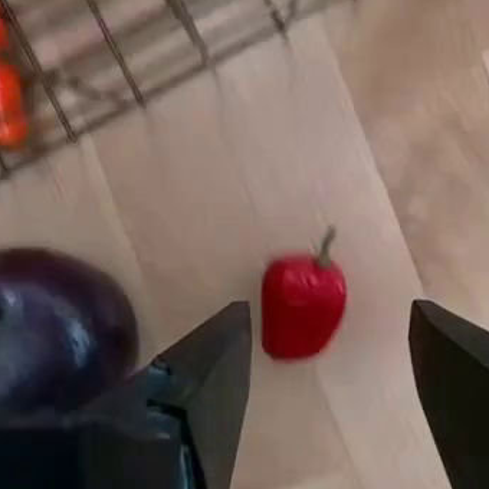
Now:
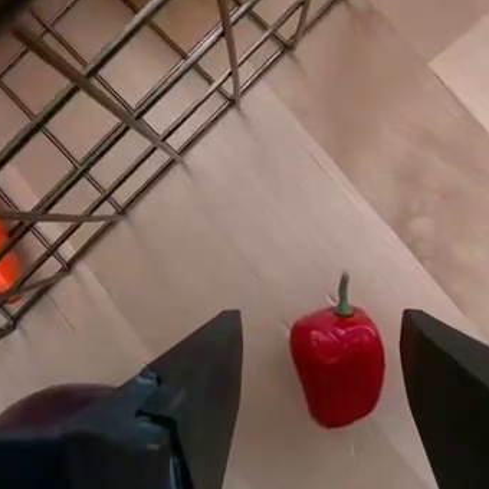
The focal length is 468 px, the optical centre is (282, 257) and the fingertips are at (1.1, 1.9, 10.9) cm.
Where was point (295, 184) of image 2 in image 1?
[315, 126]
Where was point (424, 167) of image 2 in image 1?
[442, 150]
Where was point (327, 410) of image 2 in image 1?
[278, 344]
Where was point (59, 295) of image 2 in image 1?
[57, 162]
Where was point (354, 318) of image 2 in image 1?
[329, 271]
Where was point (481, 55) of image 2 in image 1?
out of view
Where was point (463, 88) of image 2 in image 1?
out of view
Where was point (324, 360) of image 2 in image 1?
[289, 301]
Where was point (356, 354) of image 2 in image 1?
[321, 303]
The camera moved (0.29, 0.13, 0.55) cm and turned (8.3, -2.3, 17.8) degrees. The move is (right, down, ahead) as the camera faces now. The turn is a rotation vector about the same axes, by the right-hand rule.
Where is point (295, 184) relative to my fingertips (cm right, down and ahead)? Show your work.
Same point in image 1: (315, 126)
Lens distortion: small
Without the rotation = (315, 126) rotated by (-8.3, 2.3, -17.8) degrees = (302, 189)
Shift in x = 302 − 295 = 7 px, too small to triangulate
Depth by eye ≈ 16.8 cm
Right of the camera = (x − centre x) × depth ÷ focal length = (295 − 282) × 16.8 ÷ 468 = 0.5 cm
Down from the camera = (y − centre y) × depth ÷ focal length = (184 − 257) × 16.8 ÷ 468 = -2.6 cm
Offset = (right, down, depth) − fingertips = (0.5, -2.6, 16.8) − (1.1, 1.9, 10.9) = (-0.6, -4.5, 5.9) cm
Would the fingertips close on that exact spot? no
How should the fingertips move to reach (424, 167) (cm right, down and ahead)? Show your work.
Same point in image 1: (442, 150)
Lens distortion: small
Without the rotation = (442, 150) rotated by (-8.3, 2.3, -17.8) degrees = (428, 172)
Shift in y = 172 − 167 = 5 px, too small to triangulate
Depth by eye ≈ 16.4 cm
Right of the camera = (x − centre x) × depth ÷ focal length = (424 − 282) × 16.4 ÷ 468 = 5.0 cm
Down from the camera = (y − centre y) × depth ÷ focal length = (167 − 257) × 16.4 ÷ 468 = -3.2 cm
Offset = (right, down, depth) − fingertips = (5.0, -3.2, 16.4) − (1.1, 1.9, 10.9) = (3.9, -5.1, 5.5) cm
Would the fingertips close on that exact spot? no
